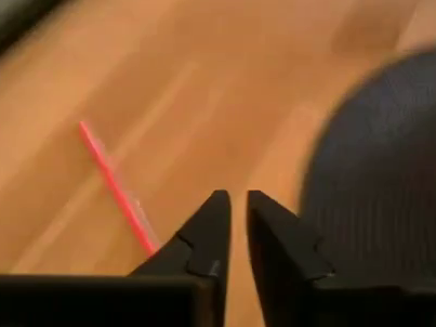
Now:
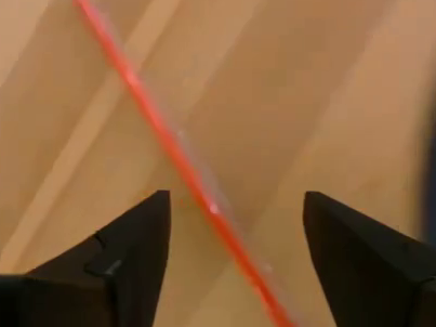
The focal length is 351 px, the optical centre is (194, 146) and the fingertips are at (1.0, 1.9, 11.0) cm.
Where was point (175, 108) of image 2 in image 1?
[138, 195]
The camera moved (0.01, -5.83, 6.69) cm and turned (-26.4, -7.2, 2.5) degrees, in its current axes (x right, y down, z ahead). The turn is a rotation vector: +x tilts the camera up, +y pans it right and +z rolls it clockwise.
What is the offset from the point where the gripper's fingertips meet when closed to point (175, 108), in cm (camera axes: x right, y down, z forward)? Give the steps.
Match in image 1: (138, 195)
Lens distortion: small
With the camera's turn undone = (138, 195) rotated by (26.4, 7.2, -2.5) degrees = (181, 31)
Shift in y = 31 − 108 = -77 px
Pixels from centre = 31 − 146 = -115 px
Depth = (focal length × move down − pixels from centre × move ahead) ÷ shift = (351 × (-5.83) − (-115) × 6.69) ÷ (-77) = (-2046.33 − (-769.35)) ÷ (-77) = -1276.98 ÷ (-77) = 16.6 cm
Right of the camera = (x − centre x) × depth ÷ focal length = (175 − 194) × 16.6 ÷ 351 = -0.9 cm
Down from the camera = (y − centre y) × depth ÷ focal length = (108 − 146) × 16.6 ÷ 351 = -1.8 cm
From the fingertips = (right, down, depth) − fingertips = (-0.9, -1.8, 16.6) − (1.0, 1.9, 11.0) = (-1.9, -3.7, 5.6) cm
Is that point where the fingertips would close? no
